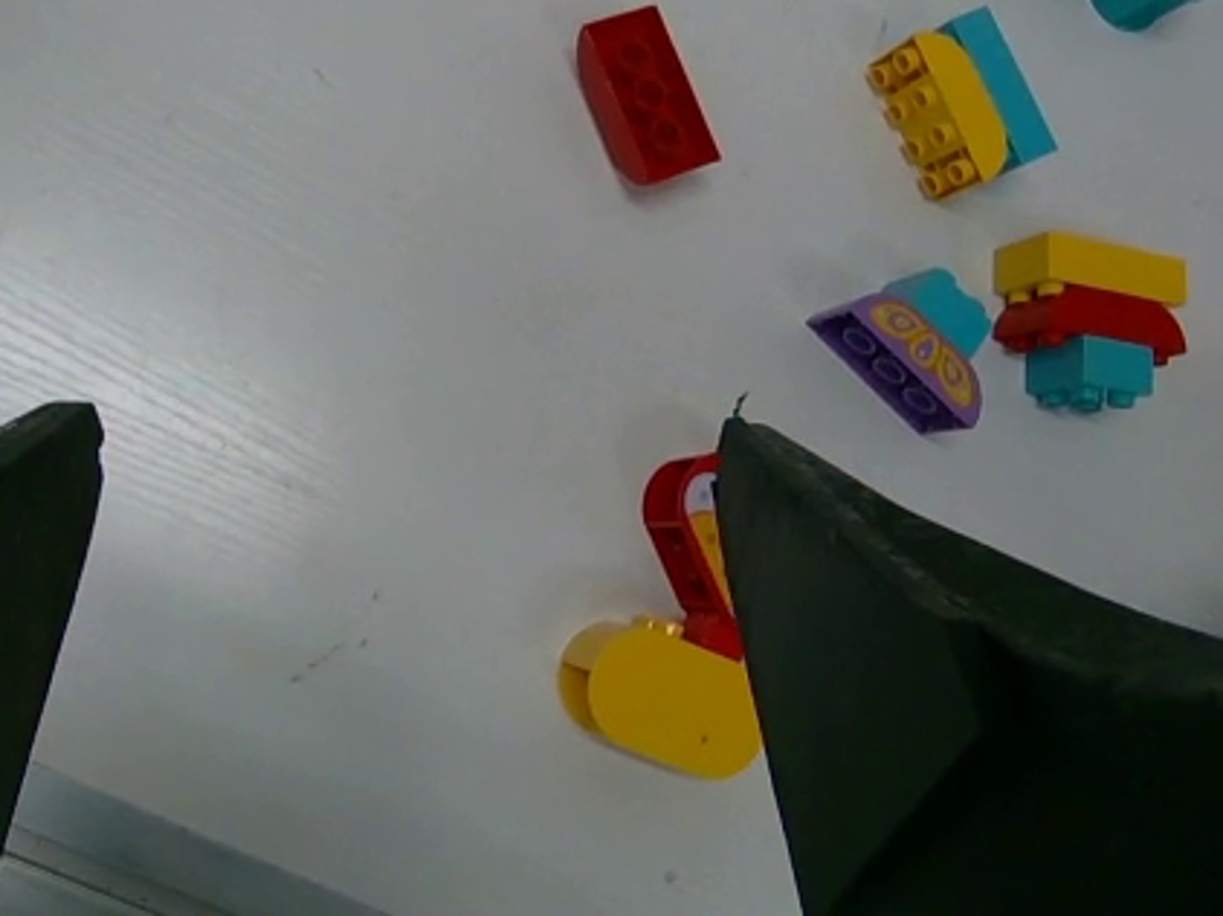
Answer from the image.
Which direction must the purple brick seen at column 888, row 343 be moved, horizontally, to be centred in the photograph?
left
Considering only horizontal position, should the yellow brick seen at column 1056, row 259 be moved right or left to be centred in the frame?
left
